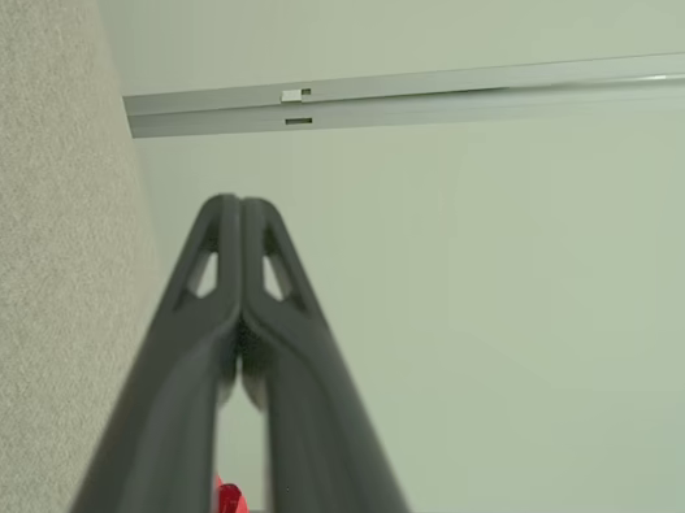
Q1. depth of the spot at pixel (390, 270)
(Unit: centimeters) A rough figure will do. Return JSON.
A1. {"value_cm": 91}

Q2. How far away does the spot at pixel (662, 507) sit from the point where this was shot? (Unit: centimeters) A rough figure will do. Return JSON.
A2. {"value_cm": 124}

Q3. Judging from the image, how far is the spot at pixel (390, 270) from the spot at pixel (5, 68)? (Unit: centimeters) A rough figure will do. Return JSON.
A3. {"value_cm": 71}

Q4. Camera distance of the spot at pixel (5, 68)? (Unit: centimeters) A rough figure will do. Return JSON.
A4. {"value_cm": 23}

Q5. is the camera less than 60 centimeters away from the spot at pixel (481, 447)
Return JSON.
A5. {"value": false}

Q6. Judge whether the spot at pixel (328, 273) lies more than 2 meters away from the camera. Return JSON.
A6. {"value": false}

